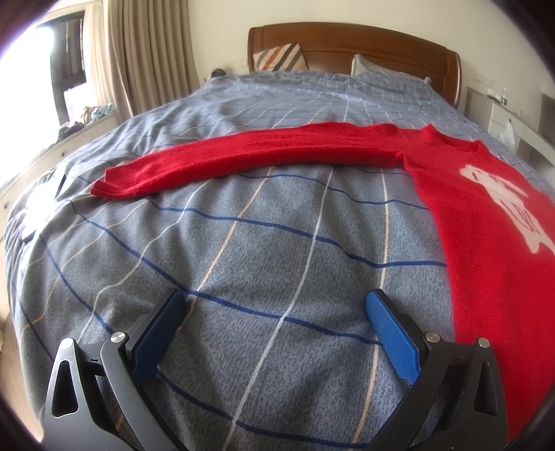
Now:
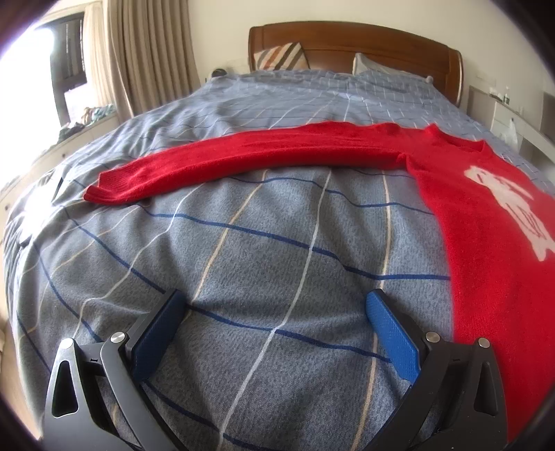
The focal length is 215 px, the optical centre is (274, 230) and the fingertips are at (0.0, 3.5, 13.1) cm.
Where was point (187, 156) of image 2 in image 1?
[194, 153]
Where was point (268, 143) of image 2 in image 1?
[272, 142]
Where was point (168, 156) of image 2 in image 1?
[174, 153]
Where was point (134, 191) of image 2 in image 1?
[143, 186]
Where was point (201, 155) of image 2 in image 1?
[207, 152]
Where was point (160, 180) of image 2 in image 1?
[168, 175]
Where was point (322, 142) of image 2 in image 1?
[323, 141]
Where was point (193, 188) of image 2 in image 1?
[201, 183]
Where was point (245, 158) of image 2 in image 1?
[251, 156]
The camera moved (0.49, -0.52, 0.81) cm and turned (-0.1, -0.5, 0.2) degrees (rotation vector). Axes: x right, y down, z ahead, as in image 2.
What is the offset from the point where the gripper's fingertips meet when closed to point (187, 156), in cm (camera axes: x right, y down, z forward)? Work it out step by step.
Match in image 1: (194, 153)
Lens distortion: too large to triangulate
Estimated depth ≈ 19.5 cm
Right of the camera ≈ -8.8 cm
Down from the camera ≈ -7.5 cm
From the fingertips = (right, down, depth) - fingertips = (-8.8, -7.5, 19.5) - (0.0, 3.5, 13.1) = (-8.8, -11.0, 6.4) cm
If I closed now, would that point be between the fingertips? no
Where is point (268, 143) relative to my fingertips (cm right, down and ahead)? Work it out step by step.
Match in image 1: (272, 142)
Lens distortion: small
Corrected for the turn = (272, 142) rotated by (0.1, 0.5, -0.2) degrees = (274, 142)
Shift in x = 274 - 268 = 6 px, too small to triangulate
Estimated depth ≈ 19.1 cm
Right of the camera ≈ -0.6 cm
Down from the camera ≈ -8.2 cm
From the fingertips = (right, down, depth) - fingertips = (-0.6, -8.2, 19.1) - (0.0, 3.5, 13.1) = (-0.6, -11.7, 6.0) cm
If I closed now, would that point be between the fingertips? no
